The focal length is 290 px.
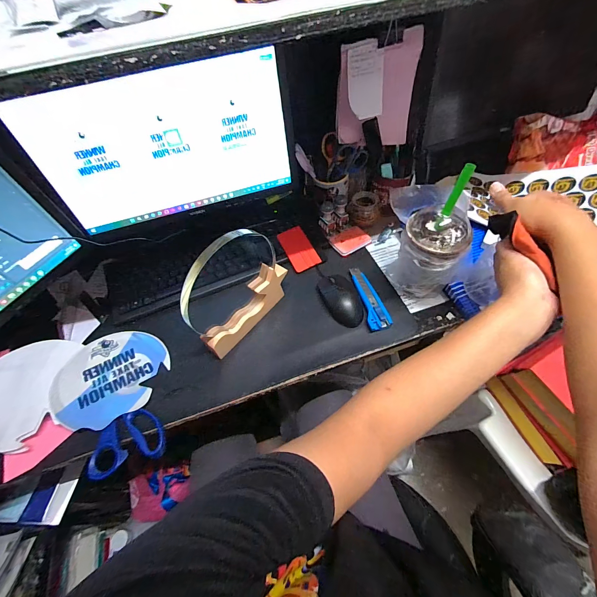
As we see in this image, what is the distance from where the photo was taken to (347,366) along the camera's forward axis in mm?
705

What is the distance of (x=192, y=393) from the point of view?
1.611 feet

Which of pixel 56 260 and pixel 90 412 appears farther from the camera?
pixel 56 260

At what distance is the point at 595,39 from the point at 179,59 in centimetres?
93.3

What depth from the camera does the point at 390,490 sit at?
1.861 ft

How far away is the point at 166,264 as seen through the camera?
593mm

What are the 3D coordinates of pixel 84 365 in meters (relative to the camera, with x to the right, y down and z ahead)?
(-0.373, 0.117, 0.509)

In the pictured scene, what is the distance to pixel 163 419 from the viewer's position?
1.501 ft

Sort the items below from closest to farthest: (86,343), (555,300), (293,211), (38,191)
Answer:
1. (555,300)
2. (38,191)
3. (86,343)
4. (293,211)

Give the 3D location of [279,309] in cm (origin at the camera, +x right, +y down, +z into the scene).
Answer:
(-3.6, 2.2, 55.7)

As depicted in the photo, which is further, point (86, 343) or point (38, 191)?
point (86, 343)

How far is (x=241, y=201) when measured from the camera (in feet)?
2.104

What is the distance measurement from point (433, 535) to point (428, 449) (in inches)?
19.24

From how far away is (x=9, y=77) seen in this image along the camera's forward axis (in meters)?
0.232

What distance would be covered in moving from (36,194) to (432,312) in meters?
0.707

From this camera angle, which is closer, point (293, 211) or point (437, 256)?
point (437, 256)

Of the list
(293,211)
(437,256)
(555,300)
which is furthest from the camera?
(293,211)

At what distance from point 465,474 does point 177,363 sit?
97.6 cm

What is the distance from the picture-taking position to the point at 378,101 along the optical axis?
0.514m

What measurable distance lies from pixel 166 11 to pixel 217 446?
747mm

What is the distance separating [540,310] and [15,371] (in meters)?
0.768

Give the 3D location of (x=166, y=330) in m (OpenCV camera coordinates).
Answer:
(-0.248, 0.061, 0.549)

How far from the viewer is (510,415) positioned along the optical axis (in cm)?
66.3
